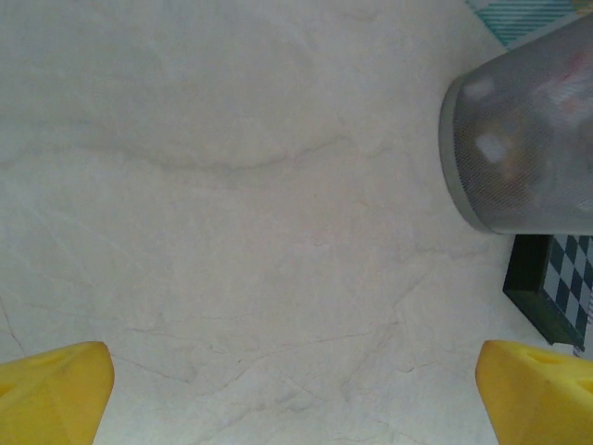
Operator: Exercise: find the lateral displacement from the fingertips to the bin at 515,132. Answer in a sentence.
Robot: To be in line with the bin at 515,132, the fingertips should slide 0.217 m to the right.
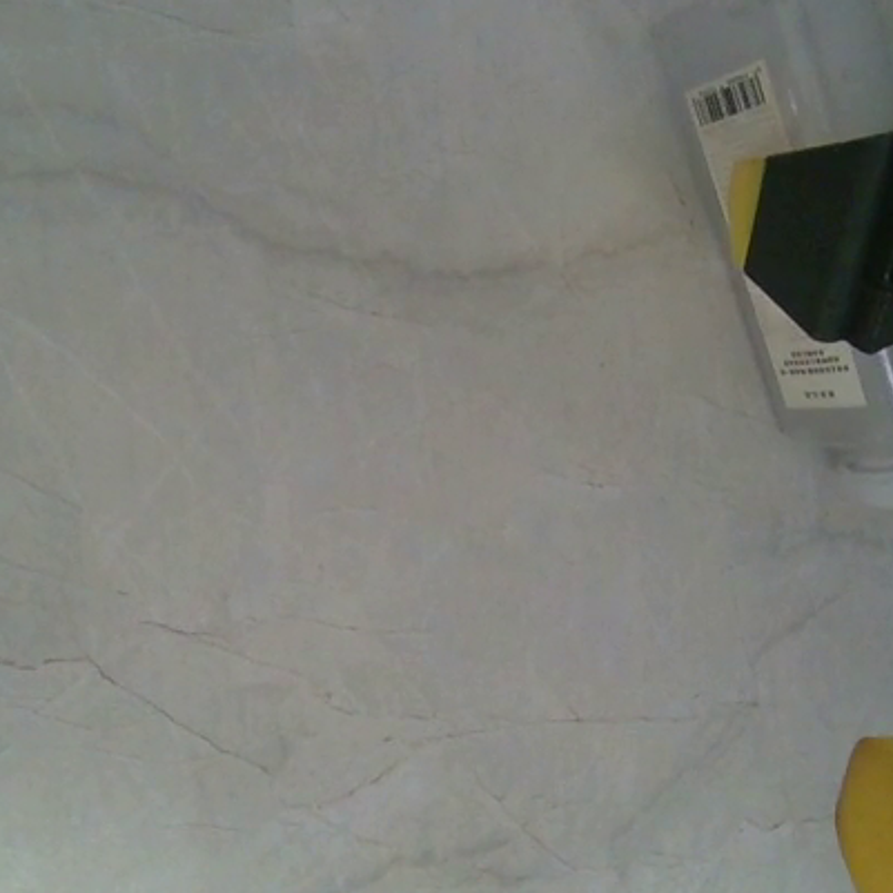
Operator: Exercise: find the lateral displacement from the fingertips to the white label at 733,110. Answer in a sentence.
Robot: To be in line with the white label at 733,110, the fingertips should slide 0.124 m to the right.
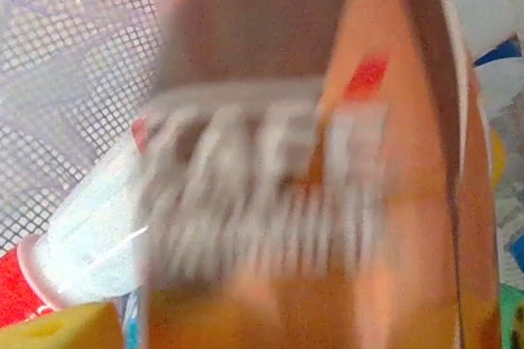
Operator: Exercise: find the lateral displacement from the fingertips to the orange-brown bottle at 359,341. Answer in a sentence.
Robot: To be in line with the orange-brown bottle at 359,341, the fingertips should slide 0.005 m to the right.
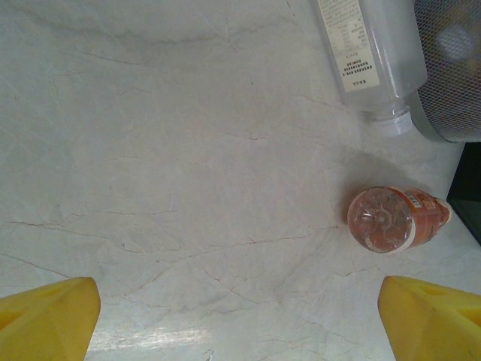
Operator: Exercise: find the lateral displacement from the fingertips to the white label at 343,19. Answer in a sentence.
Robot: To be in line with the white label at 343,19, the fingertips should slide 0.082 m to the right.
